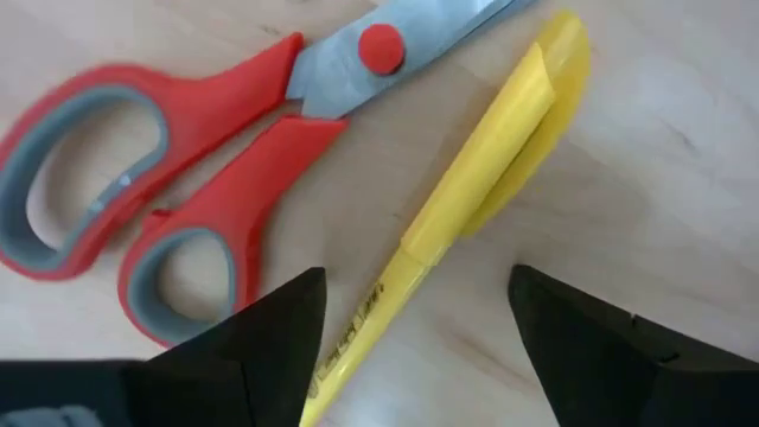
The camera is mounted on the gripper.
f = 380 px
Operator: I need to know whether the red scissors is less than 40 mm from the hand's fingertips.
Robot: no
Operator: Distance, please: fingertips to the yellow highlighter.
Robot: 53 mm
